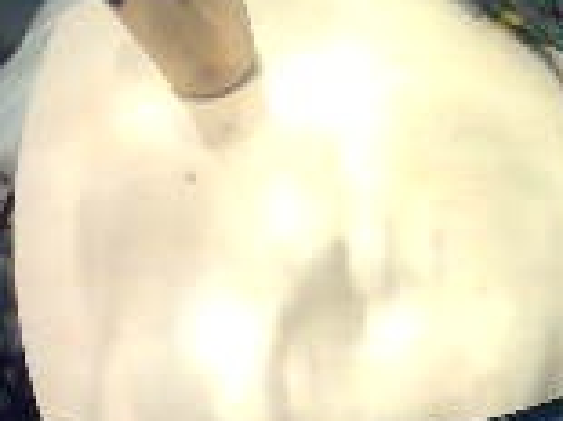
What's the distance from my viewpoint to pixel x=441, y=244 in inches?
about 9.9 inches
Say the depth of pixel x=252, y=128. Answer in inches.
about 11.6 inches
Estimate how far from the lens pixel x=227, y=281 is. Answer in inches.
about 10.1 inches
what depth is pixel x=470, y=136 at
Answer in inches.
about 11.0 inches
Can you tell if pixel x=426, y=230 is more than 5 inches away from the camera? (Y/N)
Y
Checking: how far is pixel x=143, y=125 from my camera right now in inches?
about 12.1 inches
